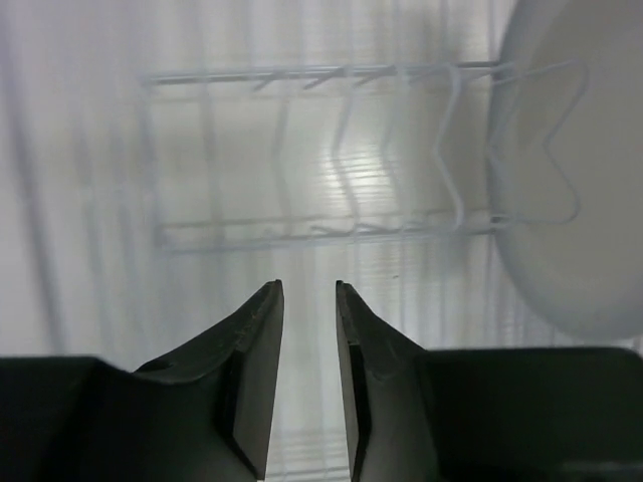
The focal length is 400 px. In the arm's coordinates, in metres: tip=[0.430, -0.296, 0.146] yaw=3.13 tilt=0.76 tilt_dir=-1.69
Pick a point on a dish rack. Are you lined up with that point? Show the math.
Dish rack: at (204, 150)
Going straight down, the gripper lands at: (296, 245)
Offset right in the picture ≈ -0.061 m
Offset up in the picture ≈ 0.066 m
Picture right, in the arm's axes = (cos(yaw), sin(yaw)) = (cos(3.13), sin(3.13)) = (-1.000, 0.012)
Picture up, in the arm's axes = (-sin(yaw), cos(yaw)) = (-0.012, -1.000)
Move = offset right × picture right + offset up × picture up = -0.061 × (-1.000, 0.012) + 0.066 × (-0.012, -1.000) = (0.060, -0.067) m
Goal = tip + move = (0.430, -0.296) + (0.060, -0.067) = (0.490, -0.363) m
Length of the move = √(0.060² + (-0.067)²) = 0.090 m
Lined up (within 0.02 m)? 0.090 ≥ 0.02, so no
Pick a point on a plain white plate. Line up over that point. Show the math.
Plain white plate: at (599, 276)
Going straight down, the gripper lands at: (296, 245)
Offset right in the picture ≈ 0.117 m
Offset up in the picture ≈ 0.002 m
Picture right, in the arm's axes = (cos(yaw), sin(yaw)) = (cos(3.13), sin(3.13)) = (-1.000, 0.012)
Picture up, in the arm's axes = (-sin(yaw), cos(yaw)) = (-0.012, -1.000)
Move = offset right × picture right + offset up × picture up = 0.117 × (-1.000, 0.012) + 0.002 × (-0.012, -1.000) = (-0.117, -0.001) m
Goal = tip + move = (0.430, -0.296) + (-0.117, -0.001) = (0.313, -0.297) m
Length of the move = √((-0.117)² + (-0.001)²) = 0.117 m
Already lined up (within 0.02 m)? 0.117 ≥ 0.02, so no
